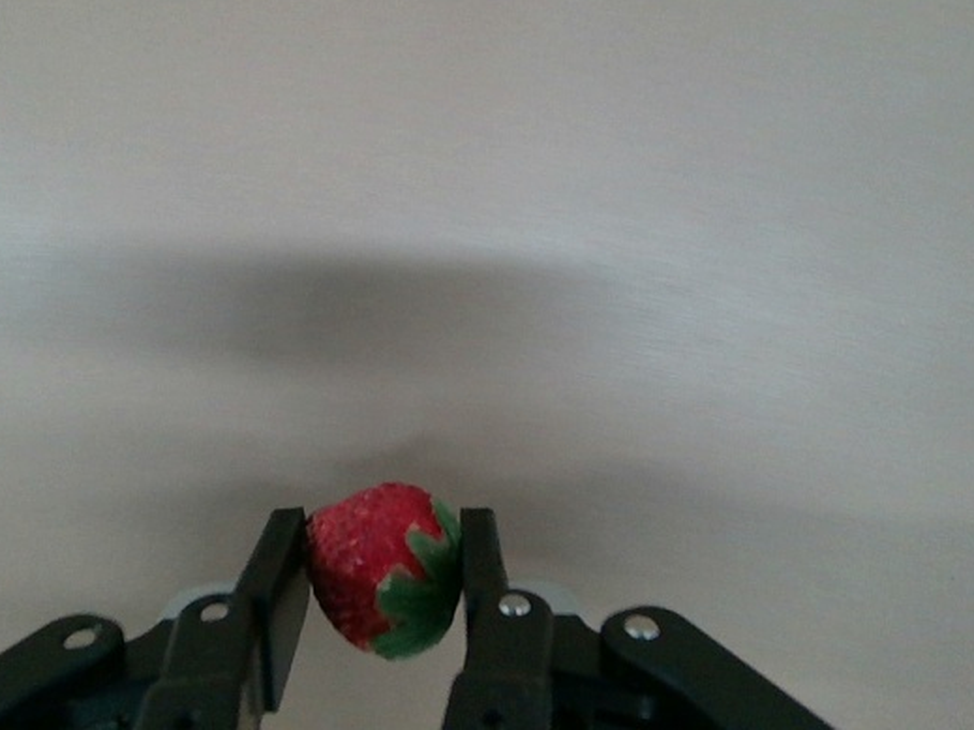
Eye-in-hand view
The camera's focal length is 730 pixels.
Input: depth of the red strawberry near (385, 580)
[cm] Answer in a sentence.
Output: The depth of the red strawberry near (385, 580) is 13.1 centimetres.
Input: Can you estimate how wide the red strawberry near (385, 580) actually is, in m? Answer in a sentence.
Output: Side to side, the width of the red strawberry near (385, 580) is about 0.029 metres.
